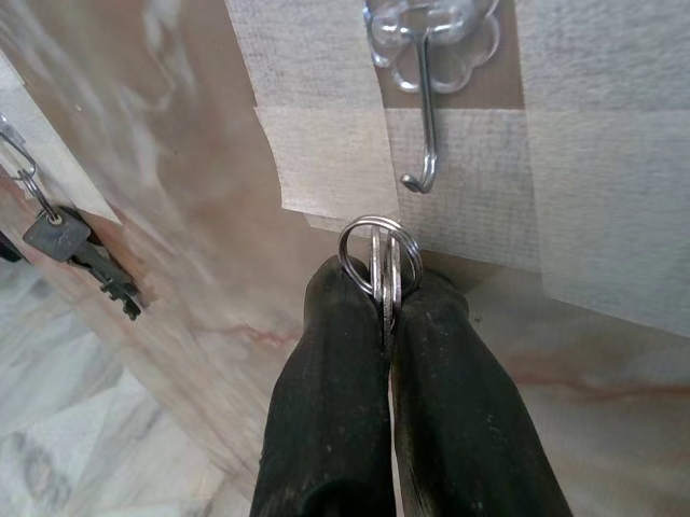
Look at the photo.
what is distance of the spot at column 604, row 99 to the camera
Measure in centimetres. 6.0
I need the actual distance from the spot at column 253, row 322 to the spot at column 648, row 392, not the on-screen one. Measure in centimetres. 14.2
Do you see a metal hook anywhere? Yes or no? yes
